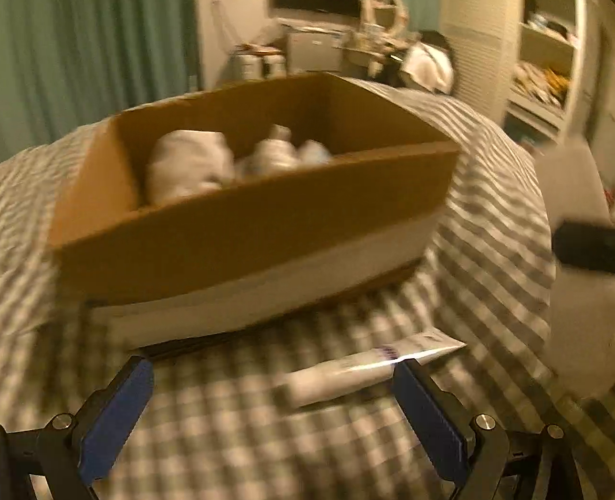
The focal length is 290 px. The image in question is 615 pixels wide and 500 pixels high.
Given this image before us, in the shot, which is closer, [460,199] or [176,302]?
[176,302]

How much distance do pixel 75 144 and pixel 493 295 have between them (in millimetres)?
554

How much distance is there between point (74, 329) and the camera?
15.8 cm

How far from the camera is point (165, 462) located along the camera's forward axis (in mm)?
110

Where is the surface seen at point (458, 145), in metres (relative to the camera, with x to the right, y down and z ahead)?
(0.086, -0.060, 0.143)

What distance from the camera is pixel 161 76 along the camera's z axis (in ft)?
5.599

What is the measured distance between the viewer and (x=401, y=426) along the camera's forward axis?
13.9 centimetres

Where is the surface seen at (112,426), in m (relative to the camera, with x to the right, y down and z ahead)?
(-0.058, 0.053, 0.063)

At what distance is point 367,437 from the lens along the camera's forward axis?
0.439 feet

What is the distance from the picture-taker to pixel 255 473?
0.370 feet

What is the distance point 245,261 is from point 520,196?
25.1 centimetres

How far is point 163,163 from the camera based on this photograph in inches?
8.11

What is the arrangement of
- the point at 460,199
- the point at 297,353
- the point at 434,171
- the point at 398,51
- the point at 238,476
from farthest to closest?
the point at 398,51
the point at 460,199
the point at 297,353
the point at 434,171
the point at 238,476

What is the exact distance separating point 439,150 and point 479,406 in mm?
146

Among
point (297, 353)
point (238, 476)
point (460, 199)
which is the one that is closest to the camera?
point (238, 476)

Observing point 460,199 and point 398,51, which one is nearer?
point 460,199

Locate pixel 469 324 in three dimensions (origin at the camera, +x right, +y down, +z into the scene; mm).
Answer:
(114, 49, 178)

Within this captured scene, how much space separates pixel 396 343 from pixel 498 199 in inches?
6.53

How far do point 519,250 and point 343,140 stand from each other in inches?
7.36

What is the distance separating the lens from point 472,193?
251mm

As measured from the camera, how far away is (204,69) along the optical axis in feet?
5.977

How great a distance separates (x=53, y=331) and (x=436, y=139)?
0.970 ft

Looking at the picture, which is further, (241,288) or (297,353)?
(297,353)
